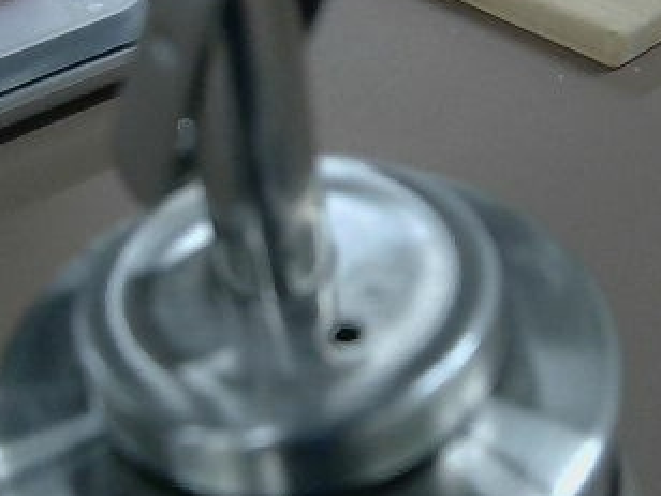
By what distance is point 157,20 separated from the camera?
66mm

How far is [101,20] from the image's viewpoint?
400 mm

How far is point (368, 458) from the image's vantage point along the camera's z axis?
0.07 meters

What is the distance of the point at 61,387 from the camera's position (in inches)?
3.12

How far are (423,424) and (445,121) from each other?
0.32 metres

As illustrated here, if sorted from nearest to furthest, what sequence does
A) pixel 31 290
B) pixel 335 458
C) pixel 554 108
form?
pixel 335 458 < pixel 31 290 < pixel 554 108

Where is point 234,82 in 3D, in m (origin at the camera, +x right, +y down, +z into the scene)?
(-0.006, -0.011, 0.065)

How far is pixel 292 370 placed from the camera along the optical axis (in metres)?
0.07

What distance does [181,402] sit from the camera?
0.07 meters

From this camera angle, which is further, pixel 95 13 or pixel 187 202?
pixel 95 13

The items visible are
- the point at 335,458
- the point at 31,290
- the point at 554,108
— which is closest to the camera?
the point at 335,458

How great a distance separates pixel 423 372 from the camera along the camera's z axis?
71mm

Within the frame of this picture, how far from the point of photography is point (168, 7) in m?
0.06

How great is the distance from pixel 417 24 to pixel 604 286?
0.590ft

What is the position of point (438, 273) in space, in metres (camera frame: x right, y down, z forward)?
(0.008, 0.002, 0.078)

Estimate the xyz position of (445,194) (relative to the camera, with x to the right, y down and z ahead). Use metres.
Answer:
(0.010, -0.005, 0.085)

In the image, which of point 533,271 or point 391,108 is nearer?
point 533,271

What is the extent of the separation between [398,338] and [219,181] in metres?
0.02

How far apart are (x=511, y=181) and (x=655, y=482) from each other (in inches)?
5.06

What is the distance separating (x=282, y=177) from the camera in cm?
7.0

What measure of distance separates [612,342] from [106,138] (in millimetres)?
219

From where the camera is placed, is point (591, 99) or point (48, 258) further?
point (591, 99)

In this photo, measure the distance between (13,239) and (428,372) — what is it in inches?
12.23
